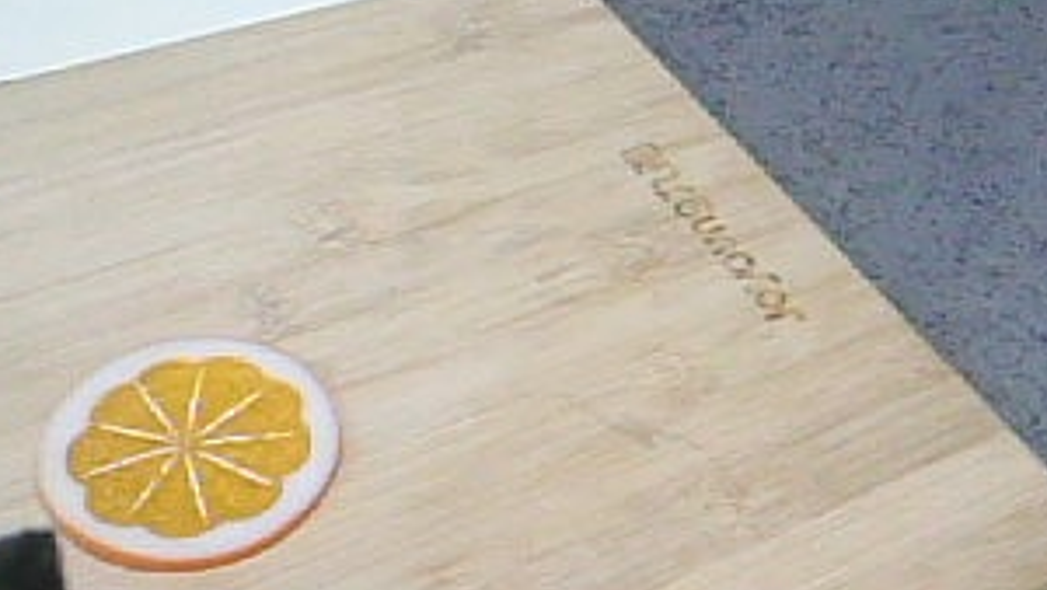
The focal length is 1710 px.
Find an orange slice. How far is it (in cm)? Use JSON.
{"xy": [186, 455], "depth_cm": 33.9}
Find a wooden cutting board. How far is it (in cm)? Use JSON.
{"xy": [668, 507], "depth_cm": 34.7}
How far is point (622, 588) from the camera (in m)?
0.332
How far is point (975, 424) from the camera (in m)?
0.369
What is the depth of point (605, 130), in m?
0.431
